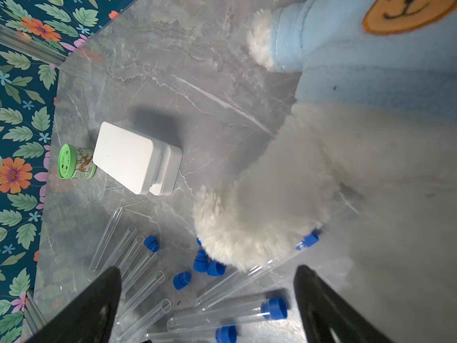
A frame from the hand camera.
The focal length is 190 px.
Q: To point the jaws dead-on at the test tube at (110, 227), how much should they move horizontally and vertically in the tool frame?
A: 0.175 m to the left, 0.170 m down
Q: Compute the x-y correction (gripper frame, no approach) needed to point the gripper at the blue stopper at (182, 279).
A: 0.025 m to the left, 0.132 m down
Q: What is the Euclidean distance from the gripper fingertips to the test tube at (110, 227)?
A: Approximately 0.324 m
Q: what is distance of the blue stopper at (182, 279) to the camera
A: Approximately 0.236 m
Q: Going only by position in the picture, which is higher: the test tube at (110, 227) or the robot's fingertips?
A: The test tube at (110, 227)
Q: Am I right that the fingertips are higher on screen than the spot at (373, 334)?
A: Yes
